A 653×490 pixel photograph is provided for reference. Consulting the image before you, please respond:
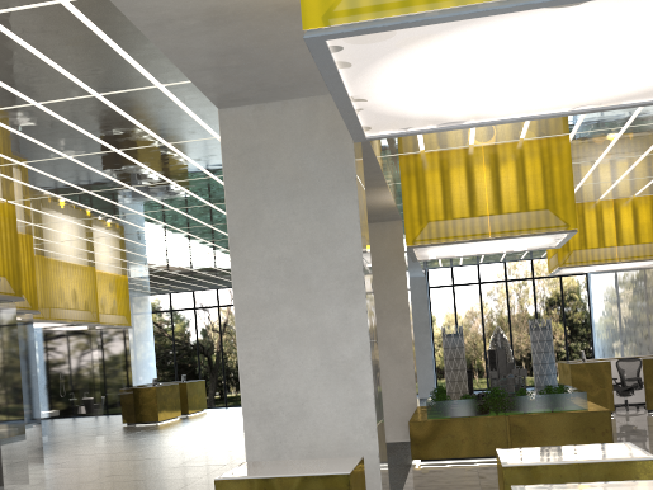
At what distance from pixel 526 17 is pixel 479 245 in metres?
15.3

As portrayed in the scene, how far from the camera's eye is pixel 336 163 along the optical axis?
1332cm

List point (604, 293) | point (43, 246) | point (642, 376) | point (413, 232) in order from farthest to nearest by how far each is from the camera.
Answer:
point (604, 293) > point (642, 376) > point (43, 246) > point (413, 232)

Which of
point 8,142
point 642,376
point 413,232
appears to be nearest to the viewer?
point 8,142

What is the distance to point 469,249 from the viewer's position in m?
22.7

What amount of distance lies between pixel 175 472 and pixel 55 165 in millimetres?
7312

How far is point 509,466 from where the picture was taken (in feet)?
32.1

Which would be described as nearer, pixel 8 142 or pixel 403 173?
pixel 8 142

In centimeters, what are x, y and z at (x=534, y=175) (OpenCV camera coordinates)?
(374, -122, 2088)

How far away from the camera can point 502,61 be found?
781cm

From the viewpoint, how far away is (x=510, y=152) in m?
21.0

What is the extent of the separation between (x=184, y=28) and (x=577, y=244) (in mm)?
22785

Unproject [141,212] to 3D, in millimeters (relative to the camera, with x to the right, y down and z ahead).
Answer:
(-4363, -771, 25335)

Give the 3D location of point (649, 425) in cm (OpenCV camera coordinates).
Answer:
(750, 431, 2661)

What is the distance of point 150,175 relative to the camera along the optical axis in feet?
67.6

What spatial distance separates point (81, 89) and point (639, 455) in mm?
8113

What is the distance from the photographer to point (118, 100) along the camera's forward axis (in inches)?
580

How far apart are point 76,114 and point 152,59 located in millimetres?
2734

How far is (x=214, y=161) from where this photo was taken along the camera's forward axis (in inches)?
783

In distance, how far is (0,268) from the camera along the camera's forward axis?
836 inches

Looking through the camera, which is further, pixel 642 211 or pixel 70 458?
pixel 642 211

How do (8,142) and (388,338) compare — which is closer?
(8,142)

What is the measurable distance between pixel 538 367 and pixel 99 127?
37.4 feet
